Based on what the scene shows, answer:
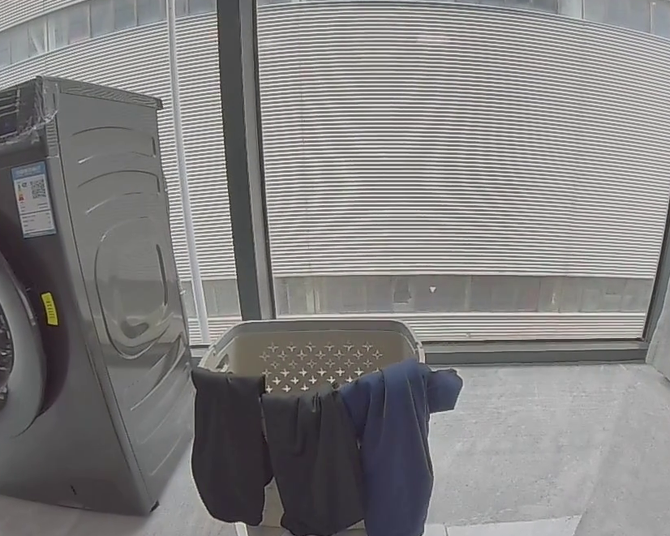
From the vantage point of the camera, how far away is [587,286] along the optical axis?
4.541 feet

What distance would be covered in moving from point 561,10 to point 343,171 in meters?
0.873

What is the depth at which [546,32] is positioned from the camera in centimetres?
118.6

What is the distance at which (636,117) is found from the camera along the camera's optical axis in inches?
48.34

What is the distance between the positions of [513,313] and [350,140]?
2.634 ft

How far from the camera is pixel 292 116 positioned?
1.296m

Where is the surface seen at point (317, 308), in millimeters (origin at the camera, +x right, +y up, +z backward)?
(-60, -137, -1448)

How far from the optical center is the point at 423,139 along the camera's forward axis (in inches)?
51.02

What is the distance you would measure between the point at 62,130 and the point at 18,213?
144 millimetres

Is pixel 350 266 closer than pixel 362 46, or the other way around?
pixel 362 46

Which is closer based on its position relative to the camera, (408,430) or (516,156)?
(408,430)

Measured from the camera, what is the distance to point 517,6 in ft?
3.837

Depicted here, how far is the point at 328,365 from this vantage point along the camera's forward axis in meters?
0.878

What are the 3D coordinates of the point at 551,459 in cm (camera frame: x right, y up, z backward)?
(52.7, -44.5, -87.4)

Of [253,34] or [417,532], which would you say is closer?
[417,532]

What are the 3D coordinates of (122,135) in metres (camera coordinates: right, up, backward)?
(-0.403, 0.263, -0.766)

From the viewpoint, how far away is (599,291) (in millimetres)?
1384

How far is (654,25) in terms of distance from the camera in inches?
44.93

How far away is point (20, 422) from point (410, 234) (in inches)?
46.00

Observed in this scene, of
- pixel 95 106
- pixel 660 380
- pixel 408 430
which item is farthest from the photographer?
pixel 660 380

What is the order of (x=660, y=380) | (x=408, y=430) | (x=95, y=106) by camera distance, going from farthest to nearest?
(x=660, y=380) → (x=95, y=106) → (x=408, y=430)

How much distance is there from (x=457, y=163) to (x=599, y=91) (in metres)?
0.544

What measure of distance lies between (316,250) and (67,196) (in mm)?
871
